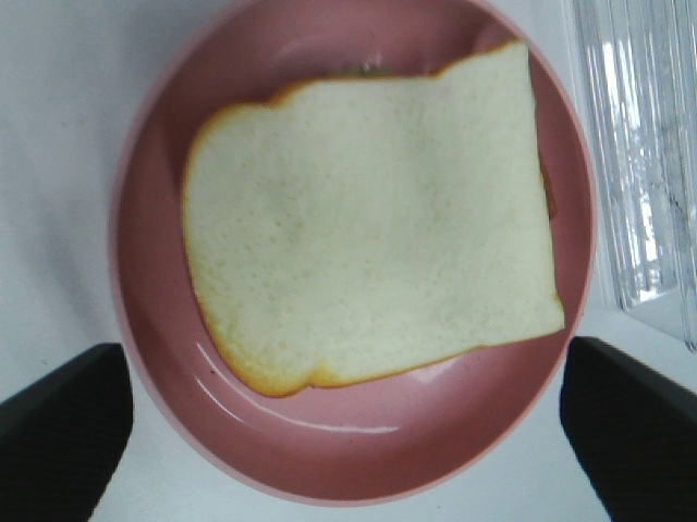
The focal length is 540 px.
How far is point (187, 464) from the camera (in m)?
0.23
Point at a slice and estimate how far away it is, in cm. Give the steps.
Position in the image: (368, 238)
Endpoints: (188, 260), (543, 191)
Span in the image = sqrt((543 - 188)**2 + (260 - 191)**2) = 362 px
Physical span ~ 13.3 cm
Distance = focal length * physical span / span in the image = 540 * 13.3 / 362 = 19.8 cm
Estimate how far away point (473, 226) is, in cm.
20.4
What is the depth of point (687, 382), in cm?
34.0
